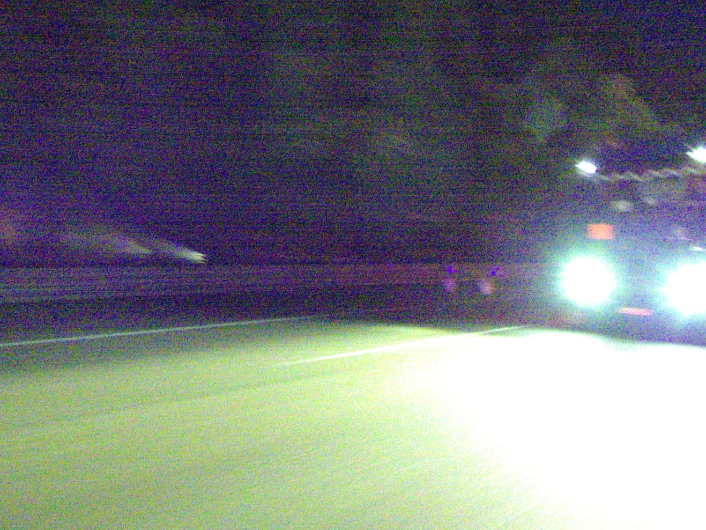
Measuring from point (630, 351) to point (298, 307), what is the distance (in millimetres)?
7735

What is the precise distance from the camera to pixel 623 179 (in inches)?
479

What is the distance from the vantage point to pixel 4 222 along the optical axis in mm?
13953

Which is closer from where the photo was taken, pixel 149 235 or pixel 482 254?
pixel 149 235

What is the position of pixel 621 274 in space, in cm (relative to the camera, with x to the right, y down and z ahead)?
(523, 17, 1089)

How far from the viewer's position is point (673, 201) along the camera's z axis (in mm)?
10193

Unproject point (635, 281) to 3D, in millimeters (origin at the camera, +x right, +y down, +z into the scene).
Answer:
(5331, 301, 10561)

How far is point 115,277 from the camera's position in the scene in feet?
42.2

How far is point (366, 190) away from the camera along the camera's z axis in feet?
79.0

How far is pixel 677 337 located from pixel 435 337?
4362mm

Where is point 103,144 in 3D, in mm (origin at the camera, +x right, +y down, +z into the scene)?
(-7642, -3550, 15680)

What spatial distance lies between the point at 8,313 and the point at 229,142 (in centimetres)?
1013

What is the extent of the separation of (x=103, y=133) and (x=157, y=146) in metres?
1.83

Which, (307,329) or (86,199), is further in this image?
(86,199)

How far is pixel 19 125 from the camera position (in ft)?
47.6

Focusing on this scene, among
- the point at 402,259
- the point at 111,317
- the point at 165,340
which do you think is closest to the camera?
the point at 165,340

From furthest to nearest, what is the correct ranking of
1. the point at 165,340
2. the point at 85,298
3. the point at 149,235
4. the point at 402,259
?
the point at 402,259 → the point at 149,235 → the point at 85,298 → the point at 165,340

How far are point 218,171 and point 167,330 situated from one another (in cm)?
1063

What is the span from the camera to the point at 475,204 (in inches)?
1188

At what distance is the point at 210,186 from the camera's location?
18379mm

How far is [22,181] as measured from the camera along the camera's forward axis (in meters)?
14.7

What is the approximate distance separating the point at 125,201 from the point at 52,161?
94.1 inches

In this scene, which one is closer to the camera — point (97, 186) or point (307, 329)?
point (307, 329)
